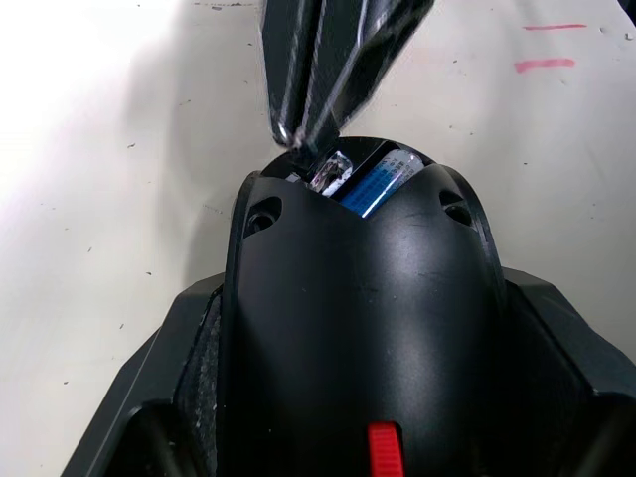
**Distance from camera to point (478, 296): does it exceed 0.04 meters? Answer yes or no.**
yes

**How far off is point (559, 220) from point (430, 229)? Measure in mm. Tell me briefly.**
From point (430, 229) to point (559, 220) it is 60 millimeters.

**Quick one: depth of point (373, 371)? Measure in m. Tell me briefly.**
From the lens, point (373, 371) is about 0.070 meters away.

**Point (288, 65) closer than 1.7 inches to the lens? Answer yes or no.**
no

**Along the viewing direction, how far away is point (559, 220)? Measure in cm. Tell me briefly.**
From the lens, point (559, 220) is about 11.7 centimeters away.

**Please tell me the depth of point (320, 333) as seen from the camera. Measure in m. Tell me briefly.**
From the viewpoint of this photo, point (320, 333) is 0.072 meters away.

